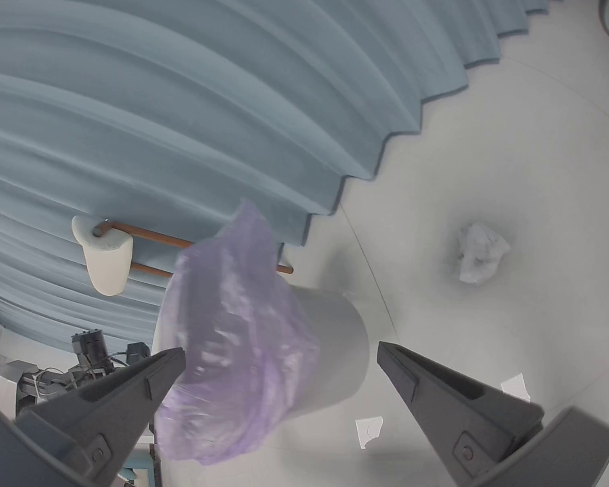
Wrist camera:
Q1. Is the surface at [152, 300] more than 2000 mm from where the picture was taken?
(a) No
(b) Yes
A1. a

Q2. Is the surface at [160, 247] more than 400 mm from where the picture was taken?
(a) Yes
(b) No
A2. a

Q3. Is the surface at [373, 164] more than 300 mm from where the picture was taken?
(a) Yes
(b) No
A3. a

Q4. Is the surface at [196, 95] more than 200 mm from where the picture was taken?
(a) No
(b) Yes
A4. b

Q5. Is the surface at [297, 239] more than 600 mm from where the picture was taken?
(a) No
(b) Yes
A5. b

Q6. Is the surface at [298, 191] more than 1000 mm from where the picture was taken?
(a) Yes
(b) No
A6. b

